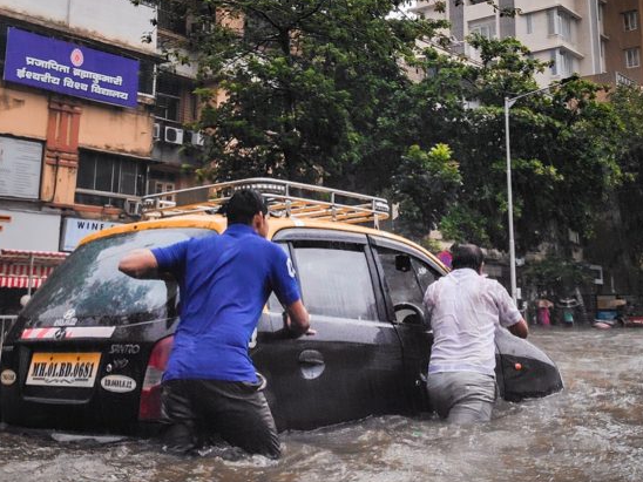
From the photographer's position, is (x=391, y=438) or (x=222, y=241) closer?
(x=222, y=241)

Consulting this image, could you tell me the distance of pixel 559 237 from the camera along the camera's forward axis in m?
26.8

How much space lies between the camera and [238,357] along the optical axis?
3074mm

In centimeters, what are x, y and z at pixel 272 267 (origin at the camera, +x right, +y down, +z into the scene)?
(-23, 13, 320)

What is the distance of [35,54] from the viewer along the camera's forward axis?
19540 mm

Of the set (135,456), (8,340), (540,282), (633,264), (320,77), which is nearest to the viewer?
(135,456)

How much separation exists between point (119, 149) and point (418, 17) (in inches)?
423

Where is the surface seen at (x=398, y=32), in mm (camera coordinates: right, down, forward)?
(1500, -4064, 13366)

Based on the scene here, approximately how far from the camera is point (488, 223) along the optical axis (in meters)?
23.2

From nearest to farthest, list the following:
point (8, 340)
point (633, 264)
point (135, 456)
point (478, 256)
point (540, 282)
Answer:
1. point (135, 456)
2. point (8, 340)
3. point (478, 256)
4. point (540, 282)
5. point (633, 264)

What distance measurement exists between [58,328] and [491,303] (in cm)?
269

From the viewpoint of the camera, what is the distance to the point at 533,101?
2194cm

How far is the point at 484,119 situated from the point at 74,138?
41.0 ft

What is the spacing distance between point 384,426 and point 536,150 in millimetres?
20050

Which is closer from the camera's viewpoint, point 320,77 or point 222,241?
point 222,241

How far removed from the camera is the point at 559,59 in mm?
47325

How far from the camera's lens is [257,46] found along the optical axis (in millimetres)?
15159

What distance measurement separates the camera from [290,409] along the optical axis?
359cm

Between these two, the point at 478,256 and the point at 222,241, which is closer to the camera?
the point at 222,241

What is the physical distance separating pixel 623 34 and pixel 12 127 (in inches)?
1873

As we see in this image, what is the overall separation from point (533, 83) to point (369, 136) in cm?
640

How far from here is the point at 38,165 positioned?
19.5 metres

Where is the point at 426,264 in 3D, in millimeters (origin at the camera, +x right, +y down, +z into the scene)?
(789, 176, 5124)
